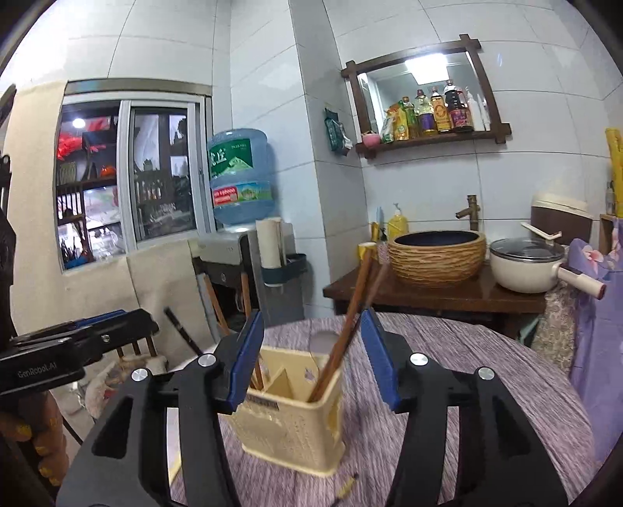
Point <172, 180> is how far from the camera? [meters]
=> About 0.958 m
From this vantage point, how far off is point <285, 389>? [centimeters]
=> About 23.7 cm
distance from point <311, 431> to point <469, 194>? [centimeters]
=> About 107.9 cm
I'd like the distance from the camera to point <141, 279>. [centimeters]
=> About 78.6 cm
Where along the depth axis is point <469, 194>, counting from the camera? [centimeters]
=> About 87.6 cm
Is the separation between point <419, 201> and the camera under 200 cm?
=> Yes
